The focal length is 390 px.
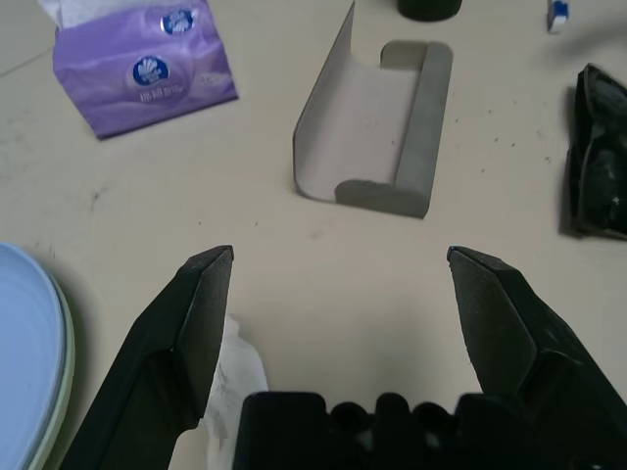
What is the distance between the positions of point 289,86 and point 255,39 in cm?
8.7

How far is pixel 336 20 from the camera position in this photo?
0.376 metres

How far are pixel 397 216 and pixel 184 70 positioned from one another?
0.190 meters

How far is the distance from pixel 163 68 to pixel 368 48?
0.178m

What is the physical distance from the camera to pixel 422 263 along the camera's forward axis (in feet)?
0.717

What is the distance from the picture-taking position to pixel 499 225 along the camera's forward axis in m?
0.227

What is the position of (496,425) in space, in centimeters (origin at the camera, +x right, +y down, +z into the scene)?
(3.0, 3.0, 6.1)

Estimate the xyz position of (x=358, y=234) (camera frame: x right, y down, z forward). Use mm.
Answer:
(27, -2, 234)

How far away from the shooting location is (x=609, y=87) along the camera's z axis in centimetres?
25.4

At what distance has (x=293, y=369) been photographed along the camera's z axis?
193 millimetres

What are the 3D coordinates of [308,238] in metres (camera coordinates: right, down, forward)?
(-0.003, 0.001, 0.237)

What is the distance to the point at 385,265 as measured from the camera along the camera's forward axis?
8.67 inches

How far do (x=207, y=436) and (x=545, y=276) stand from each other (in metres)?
0.191

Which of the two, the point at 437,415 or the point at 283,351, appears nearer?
the point at 437,415

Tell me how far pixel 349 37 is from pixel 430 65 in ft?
0.245

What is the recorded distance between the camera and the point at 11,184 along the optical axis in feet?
0.953

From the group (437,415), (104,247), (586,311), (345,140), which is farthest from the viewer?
(345,140)

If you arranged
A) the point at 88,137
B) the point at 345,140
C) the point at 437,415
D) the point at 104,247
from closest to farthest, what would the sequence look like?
the point at 437,415 → the point at 104,247 → the point at 345,140 → the point at 88,137

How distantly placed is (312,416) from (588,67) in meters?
0.315

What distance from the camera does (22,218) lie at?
0.884 feet

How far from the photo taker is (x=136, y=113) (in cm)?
29.8

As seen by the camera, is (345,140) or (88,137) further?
(88,137)

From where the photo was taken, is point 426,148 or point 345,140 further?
point 345,140
